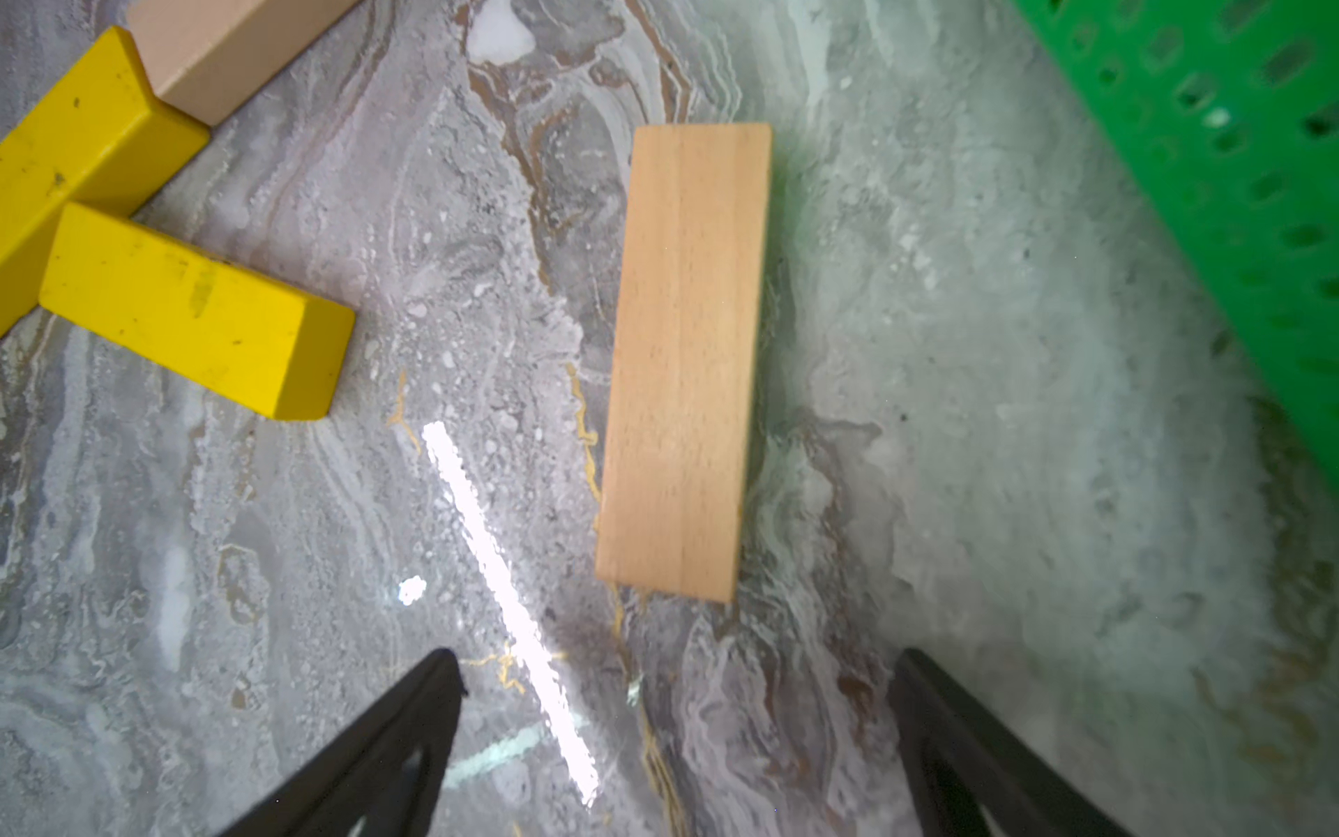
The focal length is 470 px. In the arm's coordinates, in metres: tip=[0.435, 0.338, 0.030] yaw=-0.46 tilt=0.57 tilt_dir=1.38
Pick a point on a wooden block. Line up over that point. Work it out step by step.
Wooden block: pixel (685, 335)
Spot straight below the gripper: (681, 653)
Gap right in the picture ~ 0.003 m
Gap up in the picture ~ 0.065 m
Picture right, in the arm's axes = (cos(yaw), sin(yaw)) = (cos(-0.46), sin(-0.46)) = (0.896, -0.444)
Picture up, in the arm's axes = (-sin(yaw), cos(yaw)) = (0.444, 0.896)
Move = gap right * picture right + gap up * picture up = 0.003 * (0.896, -0.444) + 0.065 * (0.444, 0.896) = (0.032, 0.057) m
Target = tip + move = (0.435, 0.338) + (0.032, 0.057) = (0.467, 0.395) m
Distance to move = sqrt(0.032**2 + 0.057**2) = 0.065 m
Lined up to begin with (within 0.02 m)? 0.065 >= 0.02, so no
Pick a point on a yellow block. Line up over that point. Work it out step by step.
Yellow block: pixel (234, 329)
Spot straight below the gripper: (681, 653)
Gap right in the picture ~ -0.112 m
Gap up in the picture ~ 0.072 m
Picture right, in the arm's axes = (cos(yaw), sin(yaw)) = (cos(-0.46), sin(-0.46)) = (0.896, -0.444)
Picture up, in the arm's axes = (-sin(yaw), cos(yaw)) = (0.444, 0.896)
Move = gap right * picture right + gap up * picture up = -0.112 * (0.896, -0.444) + 0.072 * (0.444, 0.896) = (-0.068, 0.114) m
Target = tip + move = (0.435, 0.338) + (-0.068, 0.114) = (0.367, 0.452) m
Distance to move = sqrt((-0.068)**2 + 0.114**2) = 0.133 m
Lined up to begin with (within 0.02 m)? 0.133 >= 0.02, so no
